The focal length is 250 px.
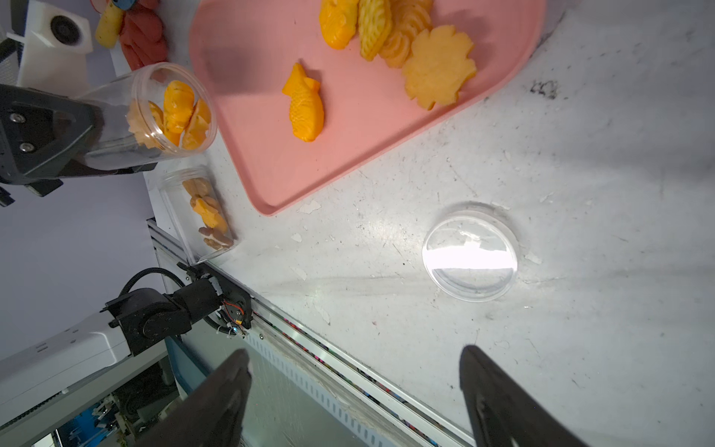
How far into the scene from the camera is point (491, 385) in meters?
0.075

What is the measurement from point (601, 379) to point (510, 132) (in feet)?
0.541

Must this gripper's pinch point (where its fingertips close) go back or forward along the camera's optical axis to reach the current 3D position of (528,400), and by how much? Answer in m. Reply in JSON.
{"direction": "back", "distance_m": 0.028}

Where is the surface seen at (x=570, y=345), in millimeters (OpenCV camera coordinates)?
(149, 81, 171)

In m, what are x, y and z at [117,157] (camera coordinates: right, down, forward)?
(-0.204, -0.049, 0.217)

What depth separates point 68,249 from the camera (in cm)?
53.1

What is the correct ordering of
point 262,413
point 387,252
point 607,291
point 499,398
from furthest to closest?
point 262,413 → point 387,252 → point 607,291 → point 499,398

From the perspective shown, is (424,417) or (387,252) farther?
(424,417)

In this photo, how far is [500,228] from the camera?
0.170 m

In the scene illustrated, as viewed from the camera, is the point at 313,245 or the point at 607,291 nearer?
the point at 607,291

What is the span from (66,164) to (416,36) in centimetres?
30.8

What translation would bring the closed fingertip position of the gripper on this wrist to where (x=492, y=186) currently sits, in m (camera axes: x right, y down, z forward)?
(0.095, -0.071, 0.076)

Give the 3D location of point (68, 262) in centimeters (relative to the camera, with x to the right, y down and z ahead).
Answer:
(-61.3, 8.9, 53.8)

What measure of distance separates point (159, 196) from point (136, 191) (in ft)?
0.401

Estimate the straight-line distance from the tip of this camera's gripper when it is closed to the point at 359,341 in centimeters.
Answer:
21.5

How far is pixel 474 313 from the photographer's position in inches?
8.04

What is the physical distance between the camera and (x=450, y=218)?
18.6 cm

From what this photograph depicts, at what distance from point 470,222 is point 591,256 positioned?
2.73 inches

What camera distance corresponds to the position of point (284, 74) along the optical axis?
241 millimetres

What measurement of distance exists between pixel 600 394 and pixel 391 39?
263mm

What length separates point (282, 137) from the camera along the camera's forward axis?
0.266 meters

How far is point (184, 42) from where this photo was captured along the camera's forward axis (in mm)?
322

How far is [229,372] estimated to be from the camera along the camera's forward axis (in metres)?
0.082

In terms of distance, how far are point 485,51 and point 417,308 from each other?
0.193 m

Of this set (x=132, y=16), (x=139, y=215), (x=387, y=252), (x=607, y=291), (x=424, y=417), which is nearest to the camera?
(x=607, y=291)

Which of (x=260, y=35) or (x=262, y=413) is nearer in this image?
(x=260, y=35)

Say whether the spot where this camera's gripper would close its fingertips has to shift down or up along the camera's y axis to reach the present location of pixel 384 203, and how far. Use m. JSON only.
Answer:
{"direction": "up", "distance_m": 0.063}
